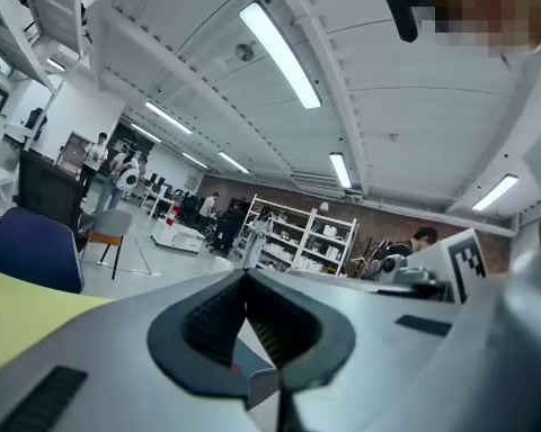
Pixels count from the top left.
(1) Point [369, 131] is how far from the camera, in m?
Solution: 2.169 metres
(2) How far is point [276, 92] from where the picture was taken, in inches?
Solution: 80.1 inches
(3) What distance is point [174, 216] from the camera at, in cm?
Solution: 303.0 centimetres
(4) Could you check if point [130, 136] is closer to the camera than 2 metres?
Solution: no
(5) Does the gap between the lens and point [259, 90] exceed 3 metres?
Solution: no
